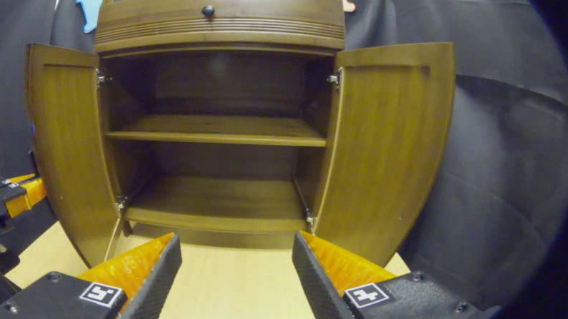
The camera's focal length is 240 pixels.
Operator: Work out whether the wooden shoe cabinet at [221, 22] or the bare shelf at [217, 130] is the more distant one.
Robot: The bare shelf is more distant.
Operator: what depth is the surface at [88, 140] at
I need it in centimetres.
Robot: Somewhere near 31.5 centimetres.
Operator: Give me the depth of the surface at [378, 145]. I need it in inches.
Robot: It's about 12.1 inches away.
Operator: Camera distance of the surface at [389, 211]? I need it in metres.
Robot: Roughly 0.281 metres.
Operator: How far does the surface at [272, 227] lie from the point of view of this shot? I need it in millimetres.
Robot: The surface at [272, 227] sits about 514 millimetres away.
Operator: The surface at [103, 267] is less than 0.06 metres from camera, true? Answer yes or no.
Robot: no
